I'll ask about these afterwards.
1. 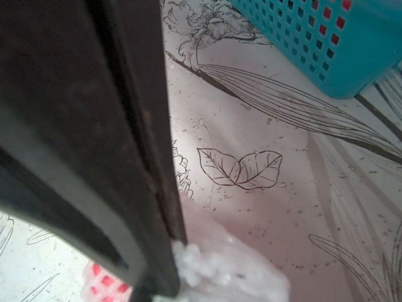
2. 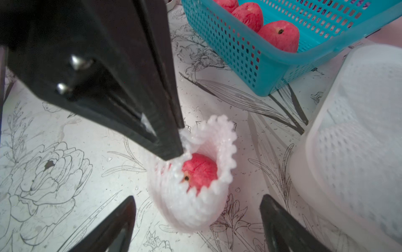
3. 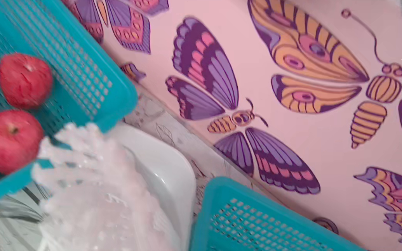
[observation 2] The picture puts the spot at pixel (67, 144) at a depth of 0.232 meters.
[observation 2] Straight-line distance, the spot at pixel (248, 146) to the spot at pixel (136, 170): 0.167 meters.
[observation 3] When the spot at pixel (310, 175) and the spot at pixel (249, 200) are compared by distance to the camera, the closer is the spot at pixel (249, 200).
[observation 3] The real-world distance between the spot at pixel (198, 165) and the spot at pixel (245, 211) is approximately 0.131 meters.
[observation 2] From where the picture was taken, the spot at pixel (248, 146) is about 0.211 meters away.
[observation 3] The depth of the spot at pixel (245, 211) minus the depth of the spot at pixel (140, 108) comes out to -0.098 meters.
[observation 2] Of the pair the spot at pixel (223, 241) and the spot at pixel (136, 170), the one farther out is the spot at pixel (136, 170).
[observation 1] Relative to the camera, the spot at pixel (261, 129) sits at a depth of 0.212 meters.
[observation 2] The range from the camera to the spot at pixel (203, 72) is 0.289 meters.
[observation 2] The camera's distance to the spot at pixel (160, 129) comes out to 0.073 meters.
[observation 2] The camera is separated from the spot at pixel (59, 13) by 0.042 meters.
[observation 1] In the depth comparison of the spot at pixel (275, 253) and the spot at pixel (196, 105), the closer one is the spot at pixel (275, 253).
